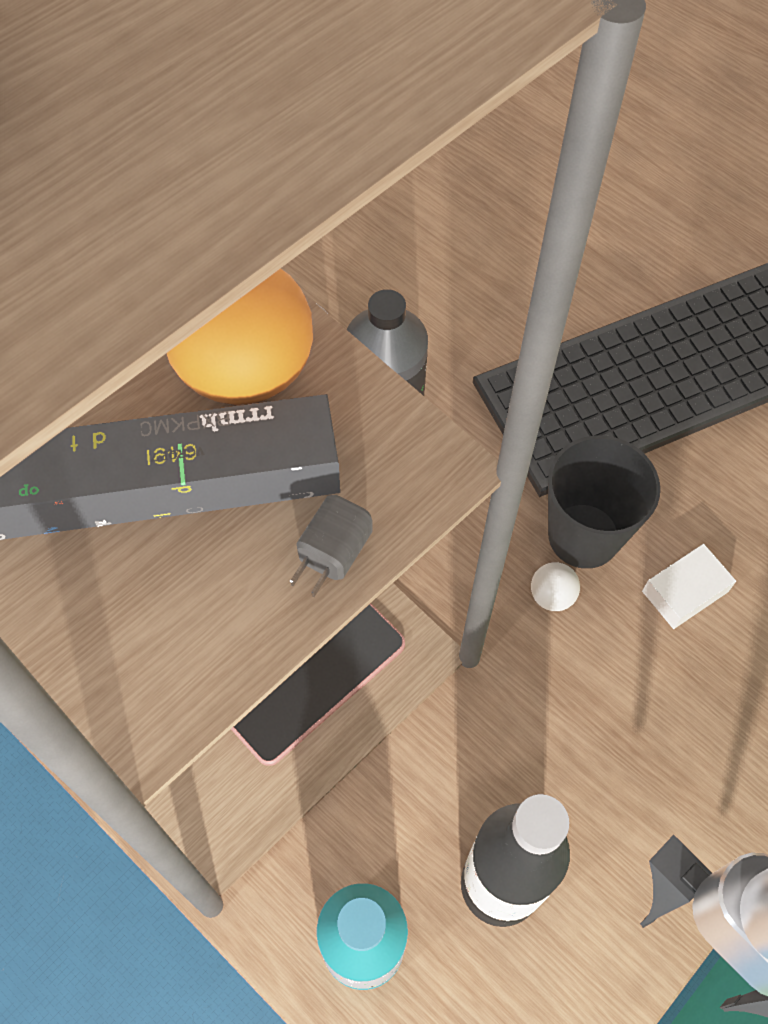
[request] Please compute the straight-line distance between the cup at (598,499) and the plug at (333,539). (Unit: mm) Digits only.
[reply] 434
[request] Is the bottle at (362,935) further away from the camera than the cup at (598,499)? Yes or no?
[reply] No
[request] Depth of the spot at pixel (739,122) minus depth of the spot at pixel (610,414)? (Unit: mm) Digits only.
[reply] 182
[request] What is the depth value of the keyboard at (651,373)? (Unit: mm) Digits only.
[reply] 1027
